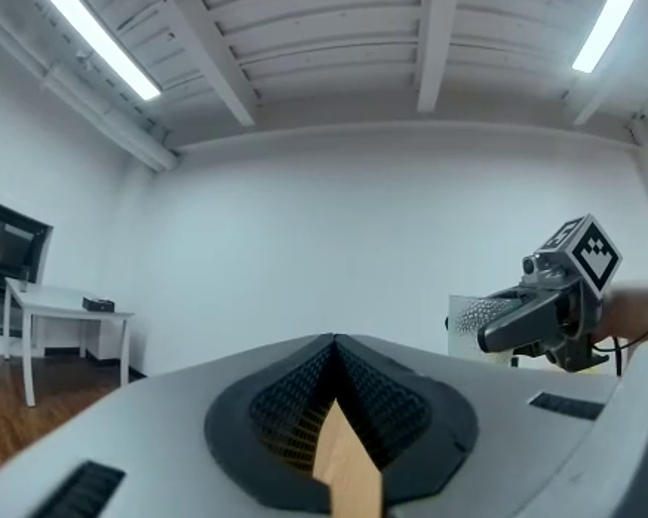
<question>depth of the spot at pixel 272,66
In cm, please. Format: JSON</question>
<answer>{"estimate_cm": 119.9}</answer>
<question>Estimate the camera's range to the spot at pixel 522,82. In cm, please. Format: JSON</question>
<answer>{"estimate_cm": 96.2}</answer>
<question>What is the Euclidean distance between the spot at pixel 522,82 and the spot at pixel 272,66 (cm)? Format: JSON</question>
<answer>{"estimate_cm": 191.1}</answer>
